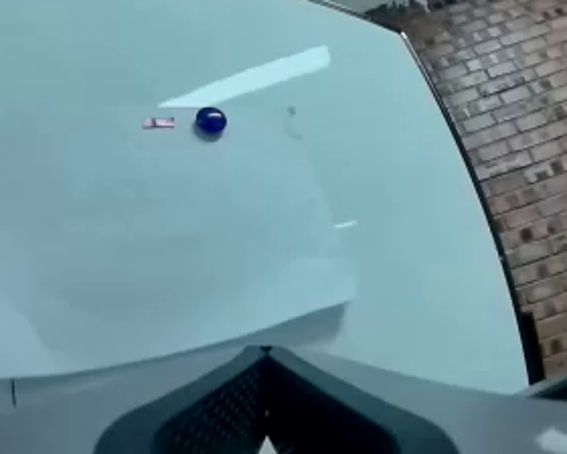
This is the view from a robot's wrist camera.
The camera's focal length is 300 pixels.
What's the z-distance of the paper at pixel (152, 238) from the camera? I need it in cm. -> Looks like 21.5 cm.
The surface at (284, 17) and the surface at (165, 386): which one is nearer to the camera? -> Looks like the surface at (165, 386).
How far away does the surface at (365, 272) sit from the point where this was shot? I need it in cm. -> Roughly 29.9 cm.
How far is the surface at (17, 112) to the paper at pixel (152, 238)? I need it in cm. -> Around 16.0 cm, point to point.
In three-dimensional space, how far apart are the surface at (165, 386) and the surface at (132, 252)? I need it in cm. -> They're about 9.5 cm apart.
